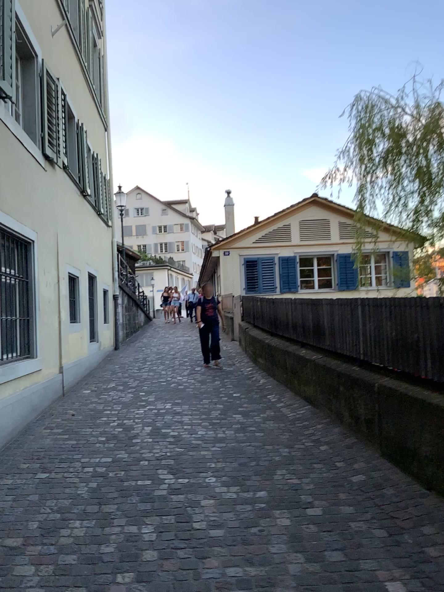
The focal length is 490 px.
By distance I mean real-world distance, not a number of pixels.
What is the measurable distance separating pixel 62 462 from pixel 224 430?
164cm

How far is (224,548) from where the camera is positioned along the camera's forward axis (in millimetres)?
2707

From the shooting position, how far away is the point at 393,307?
393 centimetres

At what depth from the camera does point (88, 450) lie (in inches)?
168

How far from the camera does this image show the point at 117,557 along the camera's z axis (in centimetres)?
263

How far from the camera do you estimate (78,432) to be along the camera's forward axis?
4.80 m

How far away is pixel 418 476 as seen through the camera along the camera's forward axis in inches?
134

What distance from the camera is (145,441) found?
4.56 meters

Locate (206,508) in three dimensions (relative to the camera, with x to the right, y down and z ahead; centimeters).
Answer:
(-10, 142, 318)

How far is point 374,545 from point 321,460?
4.43 ft

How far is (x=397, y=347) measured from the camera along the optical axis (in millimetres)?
3873

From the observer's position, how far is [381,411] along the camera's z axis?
13.2 ft

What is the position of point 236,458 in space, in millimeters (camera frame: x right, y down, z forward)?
(125, 1420, 4152)

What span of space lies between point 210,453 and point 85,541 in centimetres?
163

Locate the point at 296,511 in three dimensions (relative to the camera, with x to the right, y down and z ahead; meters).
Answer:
(0.48, 1.42, 3.15)
